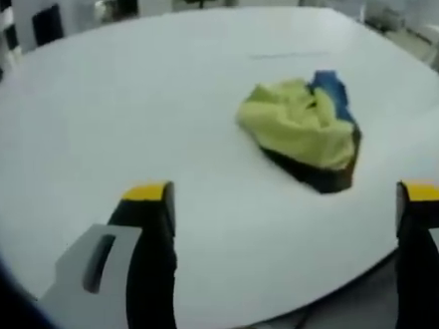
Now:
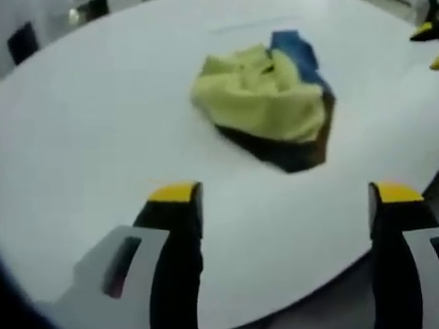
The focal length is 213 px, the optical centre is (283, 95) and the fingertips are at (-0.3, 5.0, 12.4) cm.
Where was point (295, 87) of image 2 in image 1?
[333, 123]
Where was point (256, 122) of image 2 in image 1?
[299, 150]
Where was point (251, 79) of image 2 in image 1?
[297, 112]
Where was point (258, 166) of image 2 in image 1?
[295, 186]
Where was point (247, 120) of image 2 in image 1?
[291, 147]
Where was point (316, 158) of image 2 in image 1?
[344, 183]
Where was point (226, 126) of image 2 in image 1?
[272, 150]
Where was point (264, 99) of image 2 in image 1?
[308, 132]
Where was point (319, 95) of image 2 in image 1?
[350, 132]
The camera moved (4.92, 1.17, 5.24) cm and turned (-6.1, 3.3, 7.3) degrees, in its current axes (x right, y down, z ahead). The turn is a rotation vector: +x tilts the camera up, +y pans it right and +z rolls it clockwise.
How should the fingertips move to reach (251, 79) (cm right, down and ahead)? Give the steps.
Match in image 1: (297, 112)
Lens distortion: small
Without the rotation = (297, 112) rotated by (6.1, -3.3, -7.3) degrees = (285, 88)
Parallax in x = 285 − 251 = 34 px
Pixels from centre = 285 − 283 = 2 px
Depth = (focal length × move right − pixels from centre × move ahead) ÷ parallax = (213 × 4.92 − 2 × 5.24) ÷ 34 = (1047.96 − 10.48) ÷ 34 = 1037.48 ÷ 34 = 30.5 cm
Right of the camera = (x − centre x) × depth ÷ focal length = (251 − 283) × 30.5 ÷ 213 = -4.6 cm
Down from the camera = (y − centre y) × depth ÷ focal length = (79 − 95) × 30.5 ÷ 213 = -2.3 cm
Offset = (right, down, depth) − fingertips = (-4.6, -2.3, 30.5) − (-0.3, 5.0, 12.4) = (-4.3, -7.3, 18.1) cm
Is that point where the fingertips would close? no
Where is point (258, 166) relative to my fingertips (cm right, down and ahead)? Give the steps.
Match in image 1: (295, 186)
Lens distortion: too large to triangulate
Depth ≈ 25.8 cm
Right of the camera ≈ -3.2 cm
Down from the camera ≈ 9.1 cm
Offset = (right, down, depth) − fingertips = (-3.2, 9.1, 25.8) − (-0.3, 5.0, 12.4) = (-2.9, 4.1, 13.4) cm
Is that point where the fingertips would close? no
